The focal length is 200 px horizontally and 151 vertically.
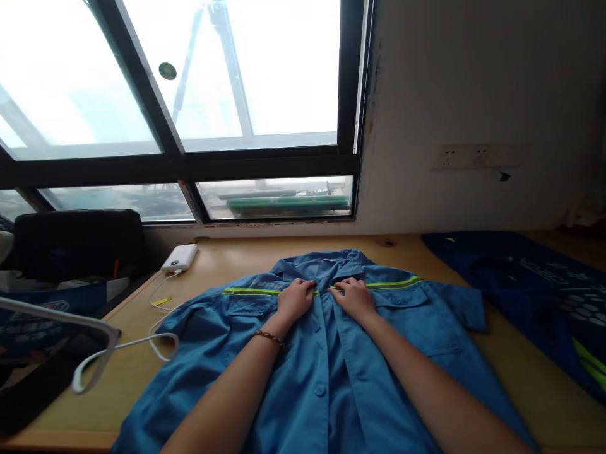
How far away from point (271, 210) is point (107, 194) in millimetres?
1025

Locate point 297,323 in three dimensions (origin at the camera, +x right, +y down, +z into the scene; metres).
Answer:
(-0.010, 0.249, 0.389)

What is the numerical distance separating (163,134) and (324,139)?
1.552 feet

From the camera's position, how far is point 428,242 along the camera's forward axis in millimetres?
672

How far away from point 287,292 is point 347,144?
0.569 meters

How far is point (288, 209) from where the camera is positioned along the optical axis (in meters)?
0.769

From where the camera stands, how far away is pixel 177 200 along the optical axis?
976mm

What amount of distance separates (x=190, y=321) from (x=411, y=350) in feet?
1.267

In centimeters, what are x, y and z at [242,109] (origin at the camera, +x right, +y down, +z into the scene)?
(-31.6, -80.8, 100.8)

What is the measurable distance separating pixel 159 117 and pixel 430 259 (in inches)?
37.13

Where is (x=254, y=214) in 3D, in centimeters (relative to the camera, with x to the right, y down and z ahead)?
(-19.7, -6.9, 79.9)

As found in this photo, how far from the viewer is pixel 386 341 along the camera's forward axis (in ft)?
1.067

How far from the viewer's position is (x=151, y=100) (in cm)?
51.3

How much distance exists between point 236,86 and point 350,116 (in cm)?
78.0

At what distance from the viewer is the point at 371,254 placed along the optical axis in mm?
641

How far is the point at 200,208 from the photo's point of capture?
71.6cm

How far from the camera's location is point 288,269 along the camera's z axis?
1.733ft

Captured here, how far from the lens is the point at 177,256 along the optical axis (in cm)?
62.7
